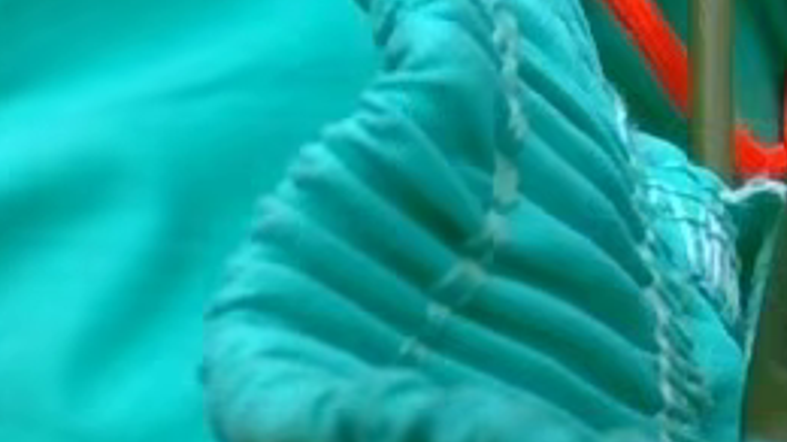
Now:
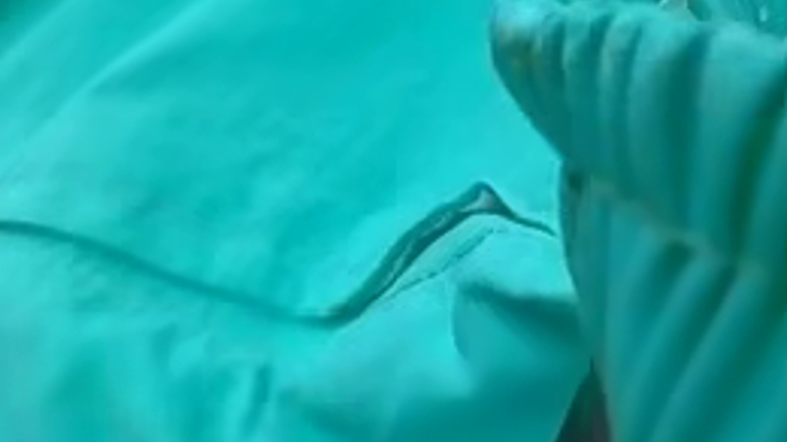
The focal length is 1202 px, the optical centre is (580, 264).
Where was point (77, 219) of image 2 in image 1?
out of view
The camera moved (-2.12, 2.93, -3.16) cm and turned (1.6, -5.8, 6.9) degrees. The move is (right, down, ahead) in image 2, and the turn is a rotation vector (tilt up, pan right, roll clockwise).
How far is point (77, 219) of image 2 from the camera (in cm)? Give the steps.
In image 1: out of view, so can't triangulate
Estimated depth ≈ 14.8 cm
